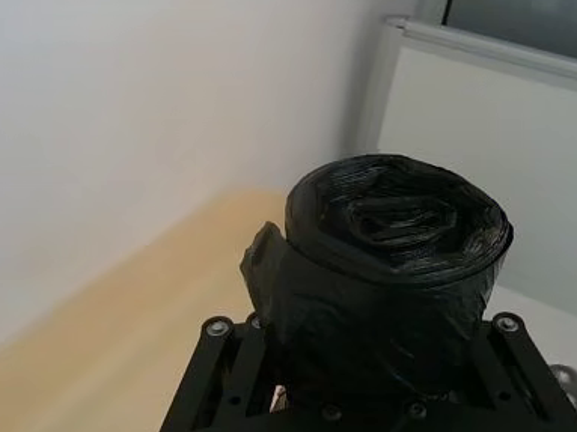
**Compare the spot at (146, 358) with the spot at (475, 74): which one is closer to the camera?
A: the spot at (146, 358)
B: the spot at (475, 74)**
A

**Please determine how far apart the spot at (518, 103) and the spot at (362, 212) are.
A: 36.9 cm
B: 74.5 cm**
B

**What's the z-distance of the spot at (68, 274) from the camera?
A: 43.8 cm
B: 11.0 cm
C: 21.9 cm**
A

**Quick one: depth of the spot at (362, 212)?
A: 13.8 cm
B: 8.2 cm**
A

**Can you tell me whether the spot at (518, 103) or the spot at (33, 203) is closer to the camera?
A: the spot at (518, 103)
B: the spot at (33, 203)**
B

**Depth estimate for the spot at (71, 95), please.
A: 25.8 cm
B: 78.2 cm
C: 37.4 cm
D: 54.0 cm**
C

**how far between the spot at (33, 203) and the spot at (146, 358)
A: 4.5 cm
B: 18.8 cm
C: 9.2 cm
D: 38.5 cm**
B

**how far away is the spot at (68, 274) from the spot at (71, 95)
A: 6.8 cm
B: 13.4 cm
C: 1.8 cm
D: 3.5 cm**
B

